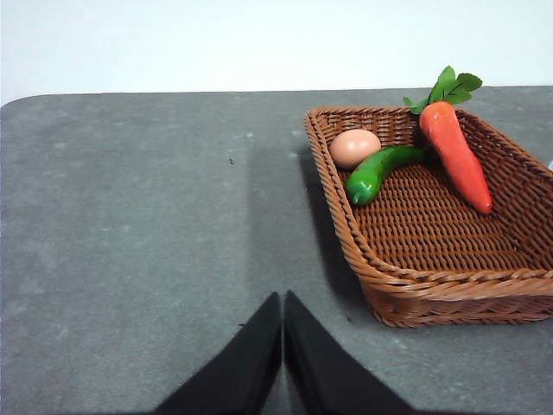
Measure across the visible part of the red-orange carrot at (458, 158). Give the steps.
True span ≈ 3.0 cm
Opposite edges: (444, 166), (472, 152)
Span in pixels = √((472 − 444)² + (166 − 152)²) = 31 px
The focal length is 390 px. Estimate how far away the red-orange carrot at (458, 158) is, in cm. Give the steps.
Distance from the camera = focal length × true span ÷ span in pixels = 390 × 3.0 ÷ 31 = 37.7 cm
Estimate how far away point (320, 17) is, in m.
0.661
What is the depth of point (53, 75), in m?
0.654
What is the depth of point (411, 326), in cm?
26.0
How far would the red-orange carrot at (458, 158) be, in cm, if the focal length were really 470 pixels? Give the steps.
Distance from the camera = focal length × true span ÷ span in pixels = 470 × 3.0 ÷ 31 = 45.5 cm
